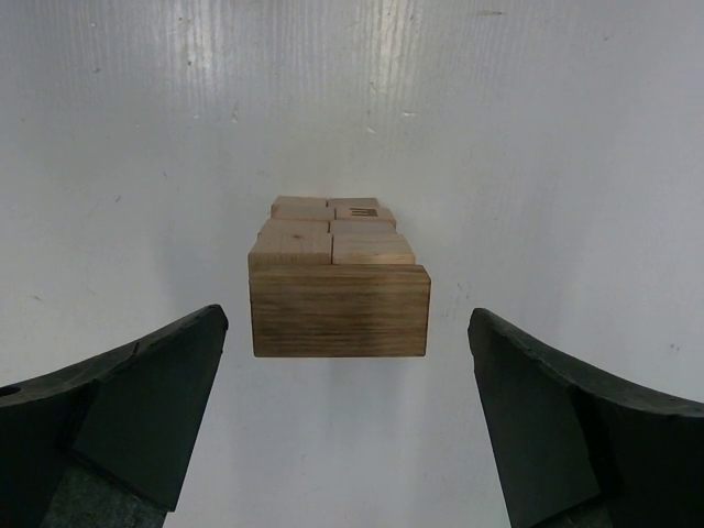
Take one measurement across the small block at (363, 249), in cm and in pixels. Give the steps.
Physical size ≈ 2.8 cm
Endpoints: (333, 249), (410, 249)
Size in the image = 410 - 333 = 77 px
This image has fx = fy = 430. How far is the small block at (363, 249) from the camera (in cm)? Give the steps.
Depth = focal length × physical size / size in the image = 430 × 2.8 / 77 = 15.6 cm
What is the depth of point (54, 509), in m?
0.072
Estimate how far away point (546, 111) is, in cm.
25.5
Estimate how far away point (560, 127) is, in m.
0.258
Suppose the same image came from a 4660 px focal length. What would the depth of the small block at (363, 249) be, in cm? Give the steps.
Depth = focal length × physical size / size in the image = 4660 × 2.8 / 77 = 169.5 cm
